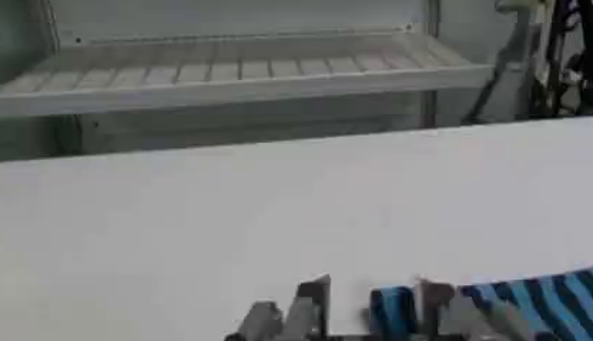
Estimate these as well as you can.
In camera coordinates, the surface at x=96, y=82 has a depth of 0.89 m.
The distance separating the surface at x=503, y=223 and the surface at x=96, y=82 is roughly 0.80 m.
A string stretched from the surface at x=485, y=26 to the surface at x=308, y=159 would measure 0.77 m.
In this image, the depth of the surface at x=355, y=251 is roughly 0.28 m.
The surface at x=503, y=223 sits 0.30 m from the camera.
